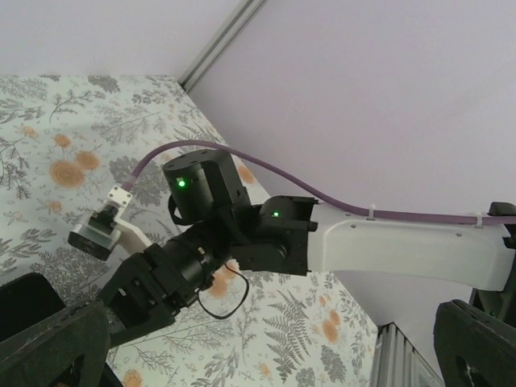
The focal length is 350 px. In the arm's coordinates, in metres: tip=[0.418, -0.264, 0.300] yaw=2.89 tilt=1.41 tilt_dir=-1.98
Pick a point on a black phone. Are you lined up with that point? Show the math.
Black phone: at (25, 301)
Going straight down, the gripper lands: below the image
Offset right in the image ≈ -0.045 m
Offset up in the image ≈ 0.126 m
Image right, in the arm's axes = (cos(yaw), sin(yaw)) = (cos(2.89), sin(2.89)) = (-0.969, 0.249)
Image up, in the arm's axes = (-sin(yaw), cos(yaw)) = (-0.249, -0.969)
Move = offset right × image right + offset up × image up = -0.045 × (-0.969, 0.249) + 0.126 × (-0.249, -0.969) = (0.012, -0.133) m
Target = tip + move = (0.418, -0.264) + (0.012, -0.133) = (0.430, -0.397) m
Length of the move = √(0.012² + (-0.133)²) = 0.134 m
Lined up (within 0.02 m)? 0.134 ≥ 0.02, so no
